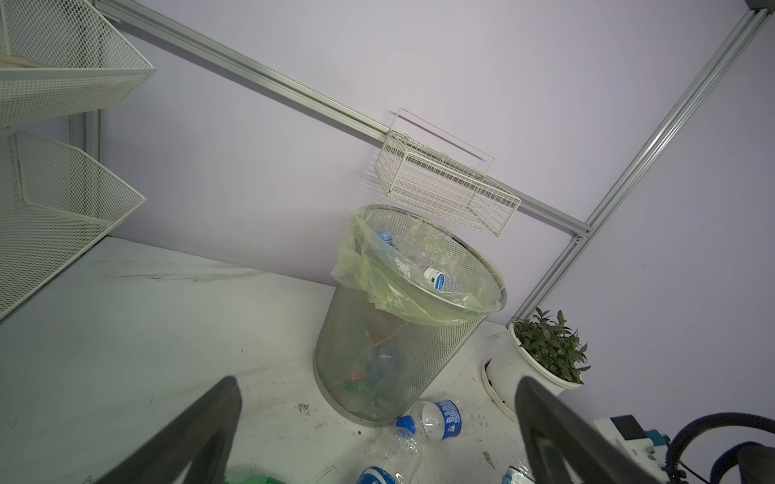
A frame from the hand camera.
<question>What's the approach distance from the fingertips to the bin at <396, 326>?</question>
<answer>21.4 centimetres</answer>
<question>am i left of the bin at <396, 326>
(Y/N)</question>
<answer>Y</answer>
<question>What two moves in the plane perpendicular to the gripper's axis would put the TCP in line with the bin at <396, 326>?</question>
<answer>2.6 centimetres to the right, 17.4 centimetres down</answer>
